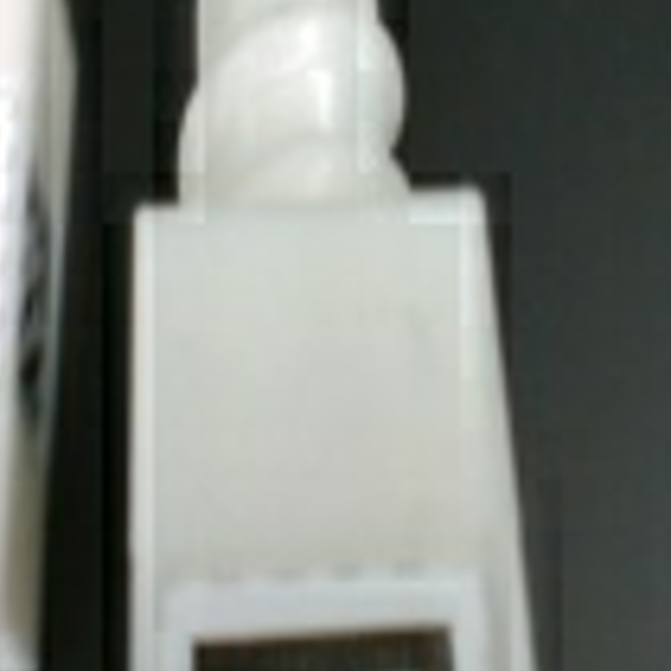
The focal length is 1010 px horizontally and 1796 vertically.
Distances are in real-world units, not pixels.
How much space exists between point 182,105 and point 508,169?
5.7 centimetres

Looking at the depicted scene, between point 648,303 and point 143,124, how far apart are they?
0.289 ft

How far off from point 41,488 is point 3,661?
1.7 cm

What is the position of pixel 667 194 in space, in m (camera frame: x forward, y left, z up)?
(0.181, -0.058, 0.014)

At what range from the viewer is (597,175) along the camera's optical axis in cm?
18.0

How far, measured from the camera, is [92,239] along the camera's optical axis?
0.547 ft

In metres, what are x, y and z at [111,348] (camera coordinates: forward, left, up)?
(0.164, 0.037, -0.001)

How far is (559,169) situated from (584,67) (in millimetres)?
13

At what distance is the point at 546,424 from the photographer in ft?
0.559

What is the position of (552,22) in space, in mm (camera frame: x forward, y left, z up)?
(185, -39, 32)

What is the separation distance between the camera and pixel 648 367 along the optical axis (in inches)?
6.87

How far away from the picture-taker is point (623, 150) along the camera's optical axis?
182 millimetres

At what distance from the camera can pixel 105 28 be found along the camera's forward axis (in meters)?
0.175

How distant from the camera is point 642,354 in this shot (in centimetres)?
17.5

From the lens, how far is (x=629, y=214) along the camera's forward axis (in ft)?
0.589

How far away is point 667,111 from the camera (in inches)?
7.26

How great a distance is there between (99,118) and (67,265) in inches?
0.63
